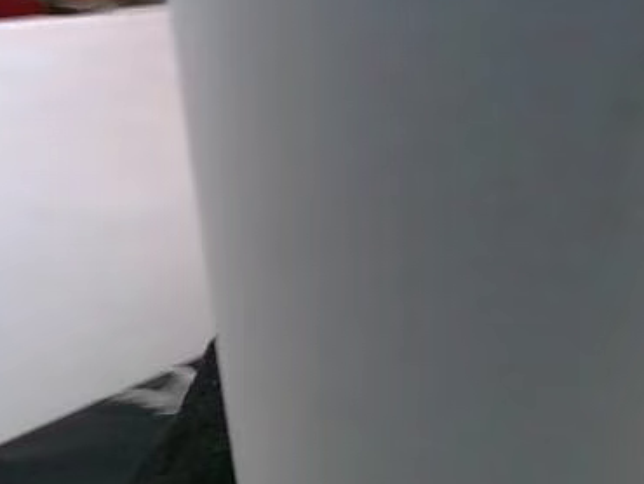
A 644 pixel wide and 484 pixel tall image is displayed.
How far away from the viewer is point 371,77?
0.138 feet

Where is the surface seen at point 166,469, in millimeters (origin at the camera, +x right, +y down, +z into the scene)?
(-14, 21, 65)

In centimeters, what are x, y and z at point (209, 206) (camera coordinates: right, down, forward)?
(-0.8, -0.3, 5.3)

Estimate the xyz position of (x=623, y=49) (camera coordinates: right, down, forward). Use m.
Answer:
(0.017, -0.011, 0.038)

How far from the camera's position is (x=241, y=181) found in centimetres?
4.9

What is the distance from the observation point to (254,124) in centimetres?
4.7

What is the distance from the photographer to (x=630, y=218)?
0.041m

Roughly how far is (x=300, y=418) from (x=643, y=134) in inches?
1.20

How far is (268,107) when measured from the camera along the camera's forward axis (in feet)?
0.151

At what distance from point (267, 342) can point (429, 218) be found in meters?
0.016

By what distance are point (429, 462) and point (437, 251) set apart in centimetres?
1.6

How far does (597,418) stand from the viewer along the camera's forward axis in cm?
4.7

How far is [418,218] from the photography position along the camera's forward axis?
0.143 ft

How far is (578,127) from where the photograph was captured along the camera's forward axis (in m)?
0.040

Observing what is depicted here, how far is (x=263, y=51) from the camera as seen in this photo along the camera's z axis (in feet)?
0.148

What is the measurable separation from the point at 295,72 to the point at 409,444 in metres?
0.027

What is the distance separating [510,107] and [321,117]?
0.012 metres

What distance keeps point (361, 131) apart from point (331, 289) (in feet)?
0.036
